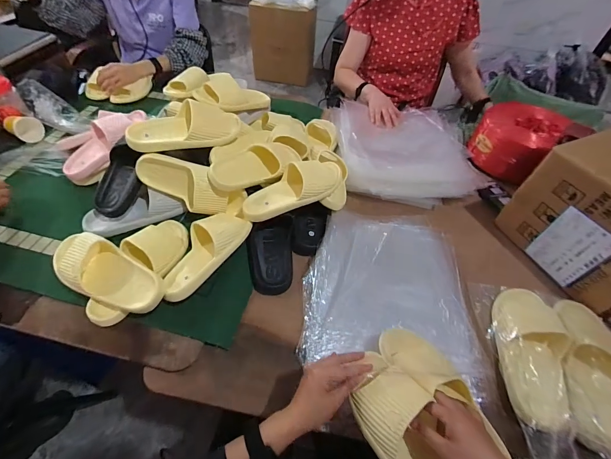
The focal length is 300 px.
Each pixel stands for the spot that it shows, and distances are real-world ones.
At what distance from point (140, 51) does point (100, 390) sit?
1249 mm

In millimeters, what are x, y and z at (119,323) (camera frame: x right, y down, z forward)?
(-342, 172, 557)

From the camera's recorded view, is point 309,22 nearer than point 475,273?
No

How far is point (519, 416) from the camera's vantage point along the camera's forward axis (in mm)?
496

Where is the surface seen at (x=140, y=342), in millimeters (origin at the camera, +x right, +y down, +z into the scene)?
(-299, 204, 549)

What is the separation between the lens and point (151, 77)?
105.2cm

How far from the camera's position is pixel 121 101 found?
3.332 ft

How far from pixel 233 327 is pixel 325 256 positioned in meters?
0.235

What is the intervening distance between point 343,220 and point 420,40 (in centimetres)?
73.1

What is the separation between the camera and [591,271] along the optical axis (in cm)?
58.1

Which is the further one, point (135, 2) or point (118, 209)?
point (135, 2)

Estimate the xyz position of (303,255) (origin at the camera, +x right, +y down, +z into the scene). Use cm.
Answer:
(-0.5, 6.0, 70.4)

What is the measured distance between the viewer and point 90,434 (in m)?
0.976

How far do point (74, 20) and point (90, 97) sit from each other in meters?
0.342

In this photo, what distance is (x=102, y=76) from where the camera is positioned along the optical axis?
97.7 centimetres

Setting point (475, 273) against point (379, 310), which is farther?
point (475, 273)

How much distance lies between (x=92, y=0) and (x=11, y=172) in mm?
739

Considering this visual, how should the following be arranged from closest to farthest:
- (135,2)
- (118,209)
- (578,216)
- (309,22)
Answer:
(578,216)
(118,209)
(135,2)
(309,22)

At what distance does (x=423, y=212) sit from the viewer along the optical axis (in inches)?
31.46

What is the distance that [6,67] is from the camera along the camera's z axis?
3.133 feet

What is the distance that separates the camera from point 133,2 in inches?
42.08

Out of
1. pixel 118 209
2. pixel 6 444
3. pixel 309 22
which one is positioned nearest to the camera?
pixel 118 209

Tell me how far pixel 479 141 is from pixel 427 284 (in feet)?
1.596
